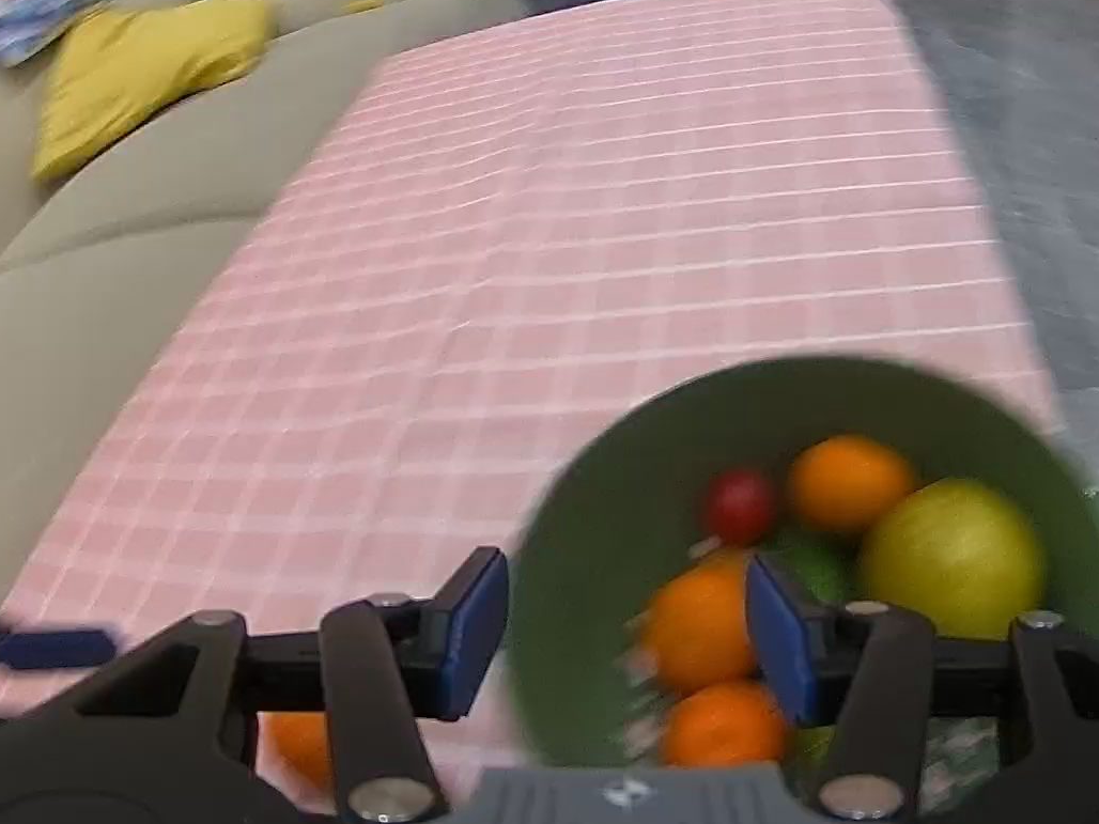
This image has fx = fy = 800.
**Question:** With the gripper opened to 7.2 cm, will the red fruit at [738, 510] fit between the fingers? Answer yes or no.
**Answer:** Yes

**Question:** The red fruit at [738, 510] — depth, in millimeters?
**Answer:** 304 mm

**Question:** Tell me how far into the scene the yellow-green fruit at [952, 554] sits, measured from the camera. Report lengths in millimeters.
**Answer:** 234 mm

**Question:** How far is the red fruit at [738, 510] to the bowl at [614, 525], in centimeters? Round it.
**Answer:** 5 cm

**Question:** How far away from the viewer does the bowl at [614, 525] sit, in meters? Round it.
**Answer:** 0.30 m

